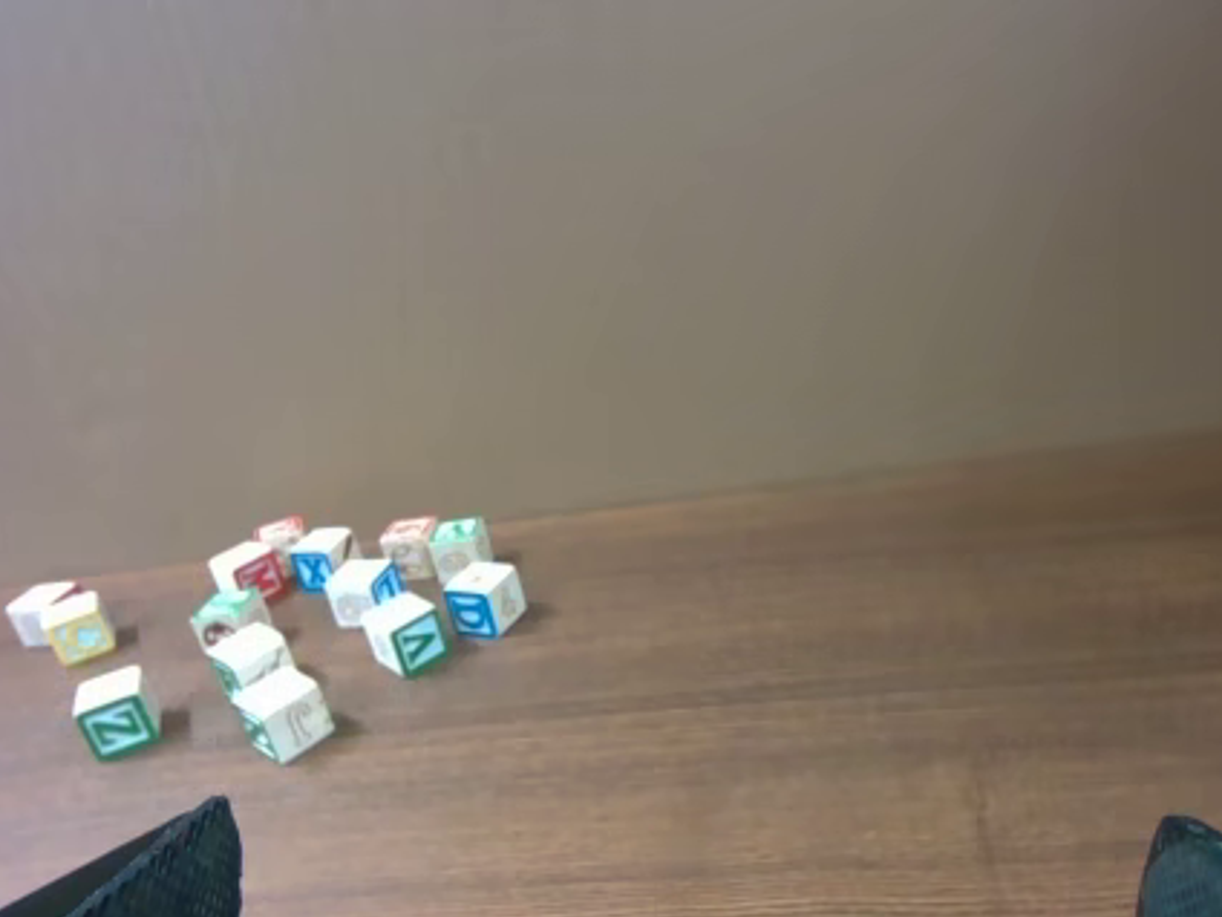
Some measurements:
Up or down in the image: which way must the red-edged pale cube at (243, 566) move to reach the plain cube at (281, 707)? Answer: down
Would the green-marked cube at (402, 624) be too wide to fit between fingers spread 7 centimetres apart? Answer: nope
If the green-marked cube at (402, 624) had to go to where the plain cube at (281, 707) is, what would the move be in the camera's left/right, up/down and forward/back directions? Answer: left by 4 centimetres; down by 3 centimetres; back by 5 centimetres
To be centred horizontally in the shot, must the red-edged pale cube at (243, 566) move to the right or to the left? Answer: right
